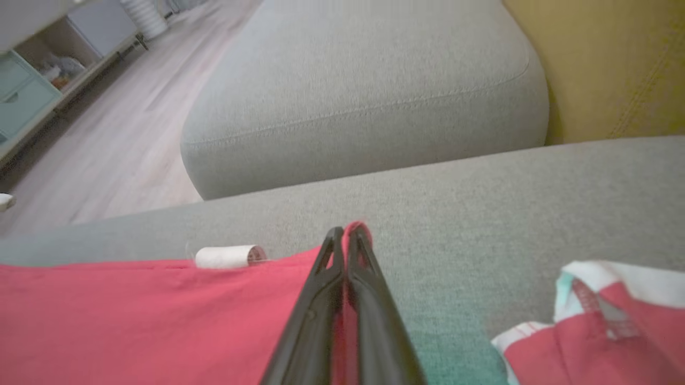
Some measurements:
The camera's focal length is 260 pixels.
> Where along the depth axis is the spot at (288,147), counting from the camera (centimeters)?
36.2 centimeters.
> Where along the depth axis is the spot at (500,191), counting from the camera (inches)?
7.1 inches.
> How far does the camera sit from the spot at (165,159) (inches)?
41.9 inches.
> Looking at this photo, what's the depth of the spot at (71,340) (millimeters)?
173 millimeters.
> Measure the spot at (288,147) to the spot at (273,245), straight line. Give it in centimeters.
20.7 centimeters.
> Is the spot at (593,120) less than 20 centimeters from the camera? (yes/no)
No.
